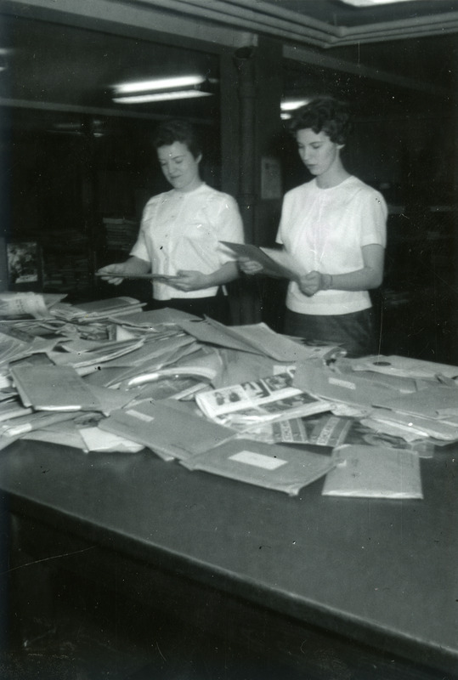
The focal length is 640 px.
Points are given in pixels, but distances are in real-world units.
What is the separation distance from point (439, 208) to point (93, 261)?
8.88ft

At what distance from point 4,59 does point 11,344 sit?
2.92m

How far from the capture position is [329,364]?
1.73 m

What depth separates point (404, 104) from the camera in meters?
6.89

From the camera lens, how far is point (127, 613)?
1.48m

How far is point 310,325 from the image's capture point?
2520 millimetres

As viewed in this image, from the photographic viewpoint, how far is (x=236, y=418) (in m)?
1.34

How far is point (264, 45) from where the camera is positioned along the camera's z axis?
4.80 metres

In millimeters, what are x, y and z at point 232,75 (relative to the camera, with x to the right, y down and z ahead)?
(26, -1993, 4793)

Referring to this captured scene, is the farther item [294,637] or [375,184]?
[375,184]

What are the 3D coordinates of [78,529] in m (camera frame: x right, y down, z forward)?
(-0.24, 0.31, 1.03)

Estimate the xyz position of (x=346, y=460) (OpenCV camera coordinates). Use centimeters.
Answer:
(21, 22, 117)

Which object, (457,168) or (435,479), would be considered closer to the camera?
(435,479)

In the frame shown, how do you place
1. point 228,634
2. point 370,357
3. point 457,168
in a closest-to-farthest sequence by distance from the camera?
point 228,634 < point 370,357 < point 457,168

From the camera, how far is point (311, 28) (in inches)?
186

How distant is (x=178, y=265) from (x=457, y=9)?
3.05 meters

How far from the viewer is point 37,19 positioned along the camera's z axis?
143 inches

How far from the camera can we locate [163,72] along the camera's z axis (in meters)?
4.70

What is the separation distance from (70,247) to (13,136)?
812mm

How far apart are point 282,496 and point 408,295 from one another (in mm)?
3938

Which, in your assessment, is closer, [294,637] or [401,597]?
[401,597]

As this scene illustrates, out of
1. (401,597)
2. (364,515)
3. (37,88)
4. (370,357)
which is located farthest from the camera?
(37,88)

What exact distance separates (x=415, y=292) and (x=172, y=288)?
2.61 m
